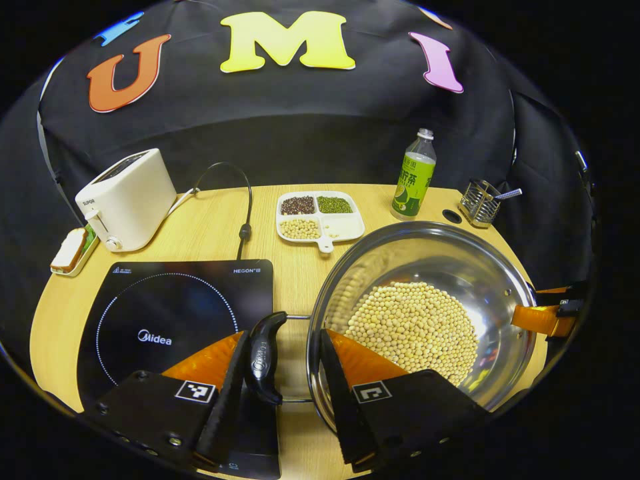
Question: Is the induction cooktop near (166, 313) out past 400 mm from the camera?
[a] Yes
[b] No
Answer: [b] No

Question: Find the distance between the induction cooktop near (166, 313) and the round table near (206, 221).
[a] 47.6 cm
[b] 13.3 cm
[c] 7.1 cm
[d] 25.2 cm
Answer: [d] 25.2 cm

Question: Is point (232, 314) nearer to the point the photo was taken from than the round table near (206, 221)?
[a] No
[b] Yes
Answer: [b] Yes

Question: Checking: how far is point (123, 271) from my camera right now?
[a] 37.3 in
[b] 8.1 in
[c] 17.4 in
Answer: [b] 8.1 in

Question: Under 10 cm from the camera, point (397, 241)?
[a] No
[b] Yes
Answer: [a] No

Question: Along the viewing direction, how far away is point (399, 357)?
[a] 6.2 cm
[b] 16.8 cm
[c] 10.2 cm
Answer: [b] 16.8 cm

